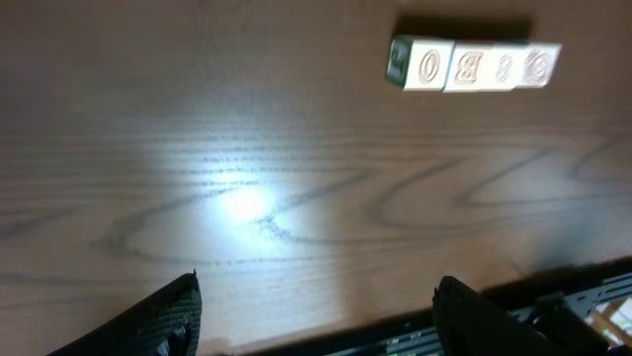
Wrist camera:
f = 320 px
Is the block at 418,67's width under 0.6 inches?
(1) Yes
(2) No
2
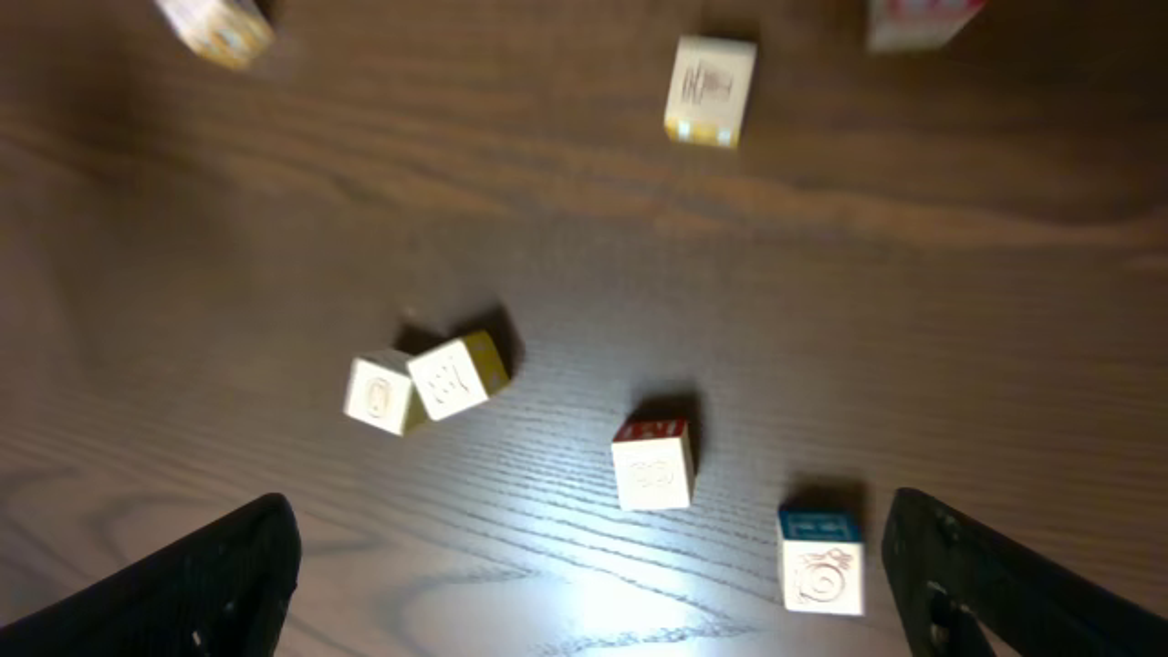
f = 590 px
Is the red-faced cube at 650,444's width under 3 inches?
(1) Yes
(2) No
1
